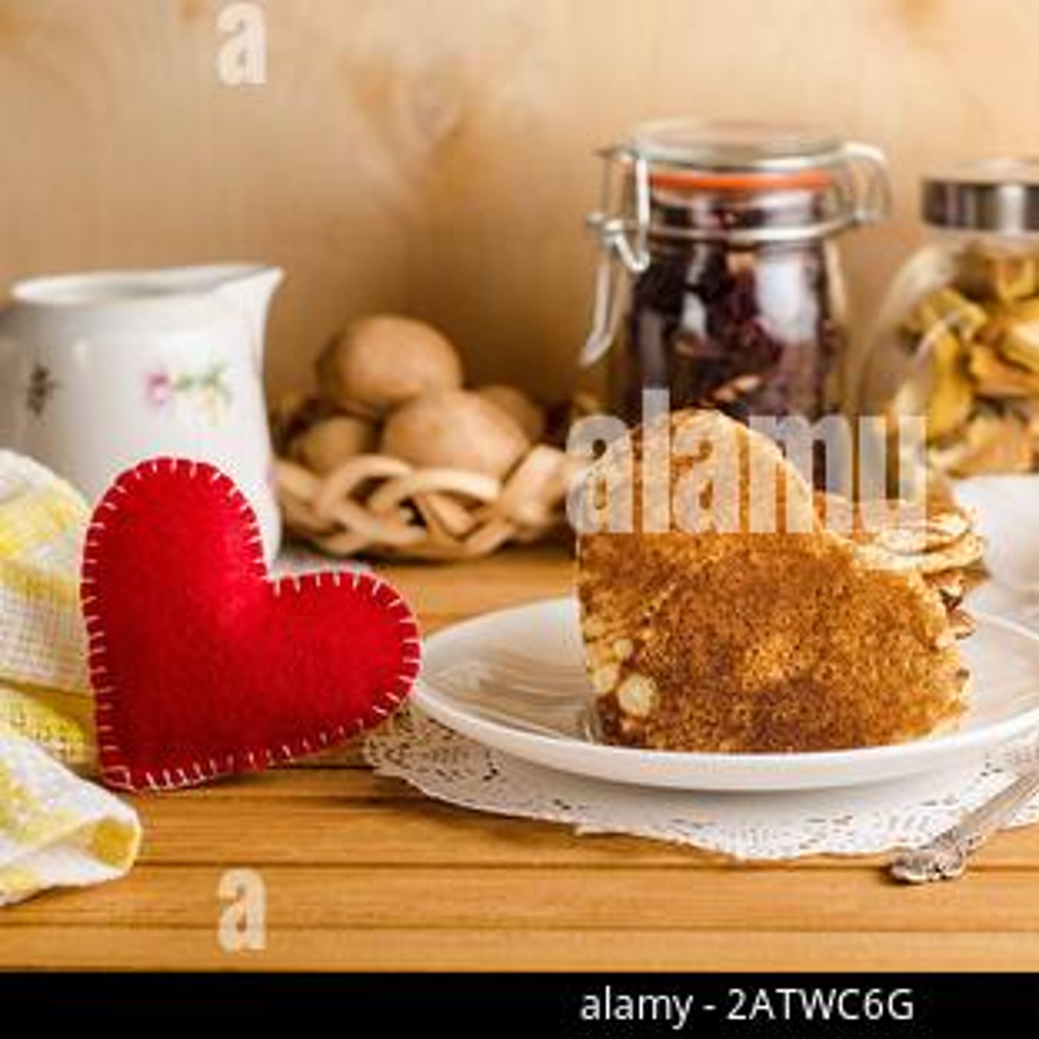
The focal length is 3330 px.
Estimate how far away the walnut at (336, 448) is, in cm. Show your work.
Edge pixels: (294, 461), (368, 423)
Actual size ≈ 3.1 cm
Size in pixels = sqrt((368 - 294)^2 + (461 - 423)^2) = 83 px
Depth = focal length * actual size / size in pixels = 3330 * 3.1 / 83 = 124.4 cm
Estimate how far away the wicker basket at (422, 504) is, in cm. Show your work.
Edge pixels: (281, 513), (565, 498)
Actual size ≈ 10.6 cm
Size in pixels = sqrt((565 - 281)^2 + (513 - 498)^2) = 284 px
Depth = focal length * actual size / size in pixels = 3330 * 10.6 / 284 = 124.3 cm
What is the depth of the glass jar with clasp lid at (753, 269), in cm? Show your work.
Edge pixels: (588, 218), (883, 216)
Actual size ≈ 10.9 cm
Size in pixels = sqrt((883 - 588)^2 + (218 - 216)^2) = 295 px
Depth = focal length * actual size / size in pixels = 3330 * 10.9 / 295 = 123.0 cm
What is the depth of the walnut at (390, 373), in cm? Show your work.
Edge pixels: (317, 366), (463, 366)
Actual size ≈ 5.6 cm
Size in pixels = 463 - 317 = 146 px
Depth = focal length * actual size / size in pixels = 3330 * 5.6 / 146 = 127.7 cm
